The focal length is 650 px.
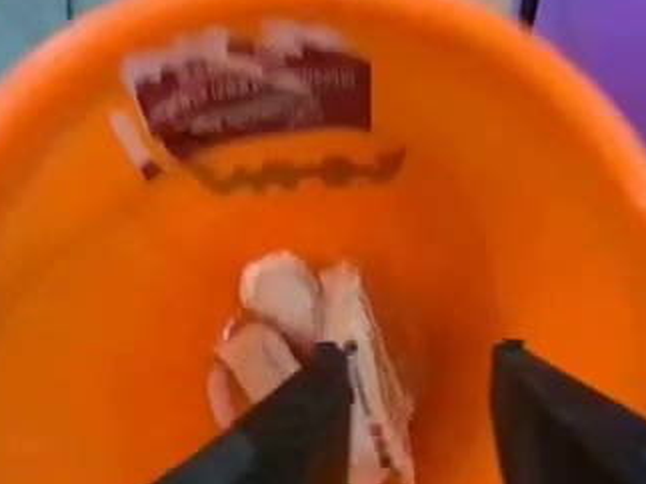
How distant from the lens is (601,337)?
147 mm

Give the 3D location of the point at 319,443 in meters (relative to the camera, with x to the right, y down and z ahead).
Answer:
(0.000, 0.022, 0.072)

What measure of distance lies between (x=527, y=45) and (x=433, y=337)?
0.413 feet

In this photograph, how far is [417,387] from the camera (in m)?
0.23

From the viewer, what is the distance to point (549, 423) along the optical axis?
77 millimetres

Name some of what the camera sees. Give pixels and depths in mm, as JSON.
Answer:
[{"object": "orange bucket", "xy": [81, 295], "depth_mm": 183}, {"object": "red-wrapped candy", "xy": [249, 93], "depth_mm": 175}]

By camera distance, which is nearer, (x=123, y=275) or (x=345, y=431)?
(x=345, y=431)

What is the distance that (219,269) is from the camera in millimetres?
230

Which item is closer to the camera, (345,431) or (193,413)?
(345,431)

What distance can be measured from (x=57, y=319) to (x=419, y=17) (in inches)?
4.72

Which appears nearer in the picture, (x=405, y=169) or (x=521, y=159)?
(x=521, y=159)

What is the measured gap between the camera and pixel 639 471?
0.203 feet

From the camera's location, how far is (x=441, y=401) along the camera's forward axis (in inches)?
9.16

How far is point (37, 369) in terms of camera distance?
0.17 meters

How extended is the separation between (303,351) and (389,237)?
2.03 inches

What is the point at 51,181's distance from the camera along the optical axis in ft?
0.53

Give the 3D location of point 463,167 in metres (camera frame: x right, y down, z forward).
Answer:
(0.040, -0.021, 0.182)

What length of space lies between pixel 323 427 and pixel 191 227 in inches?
5.79
